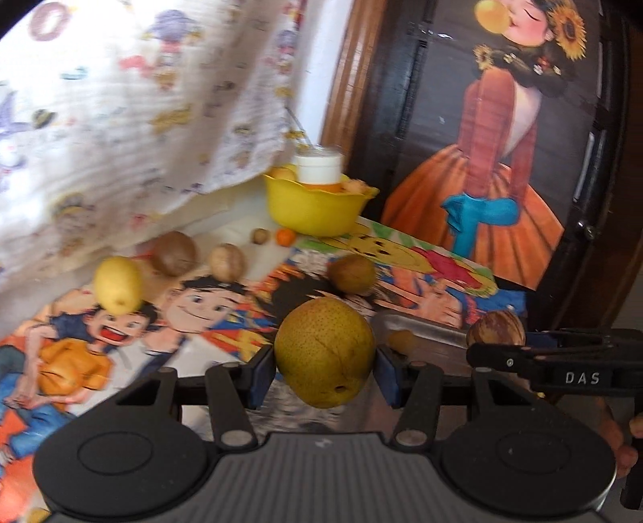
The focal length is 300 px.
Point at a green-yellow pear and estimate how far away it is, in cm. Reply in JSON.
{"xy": [324, 350], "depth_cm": 12.7}
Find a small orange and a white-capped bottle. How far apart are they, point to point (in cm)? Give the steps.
Small orange: at (285, 237), depth ≈ 47.5 cm
White-capped bottle: at (320, 167), depth ≈ 48.3 cm
Offset in the image plane ≈ 13.5 cm
Depth offset = 48.3 - 47.5 = 0.8 cm
Straight-line distance = √(offset in the image plane² + depth offset²) = √(13.5² + 0.8²) = 13.5 cm
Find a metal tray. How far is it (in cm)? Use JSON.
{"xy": [426, 326], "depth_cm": 34.2}
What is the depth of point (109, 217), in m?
0.22
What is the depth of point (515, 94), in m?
0.62
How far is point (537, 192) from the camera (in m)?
0.73
